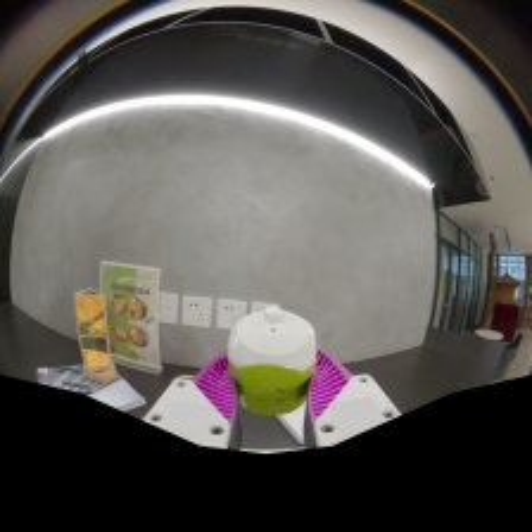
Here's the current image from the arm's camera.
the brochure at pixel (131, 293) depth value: 0.479 m.
